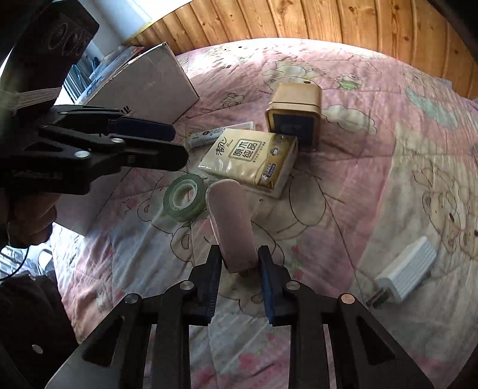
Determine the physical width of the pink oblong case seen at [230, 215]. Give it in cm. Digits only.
2.4
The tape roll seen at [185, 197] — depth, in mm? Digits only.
175
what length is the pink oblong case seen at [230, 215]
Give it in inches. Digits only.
2.3
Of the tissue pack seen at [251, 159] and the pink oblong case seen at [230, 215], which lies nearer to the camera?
pink oblong case
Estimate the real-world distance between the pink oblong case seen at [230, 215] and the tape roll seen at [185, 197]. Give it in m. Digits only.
0.083
